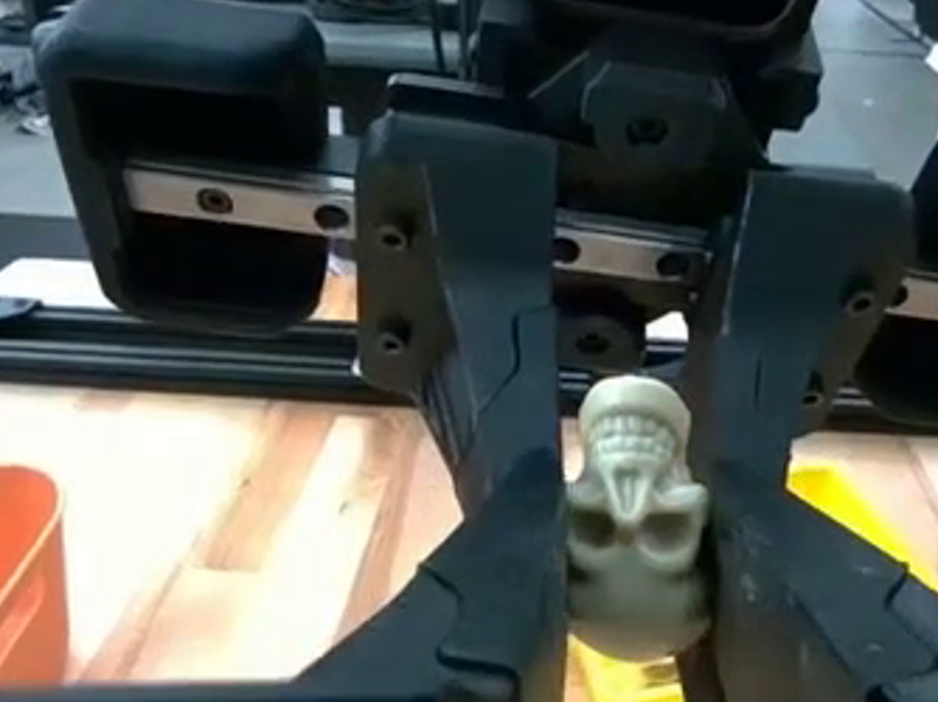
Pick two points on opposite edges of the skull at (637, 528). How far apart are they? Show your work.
True span ≈ 3.2 cm
Edge pixels: (637, 377), (637, 658)
Span in the image = 658 - 377 = 281 px
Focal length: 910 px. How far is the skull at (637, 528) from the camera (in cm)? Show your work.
Depth = focal length × true span / span in the image = 910 × 3.2 / 281 = 10.4 cm
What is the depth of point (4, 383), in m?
0.57
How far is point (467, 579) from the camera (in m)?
0.07
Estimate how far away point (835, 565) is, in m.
0.08
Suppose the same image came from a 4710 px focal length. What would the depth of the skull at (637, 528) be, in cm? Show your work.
Depth = focal length × true span / span in the image = 4710 × 3.2 / 281 = 53.6 cm
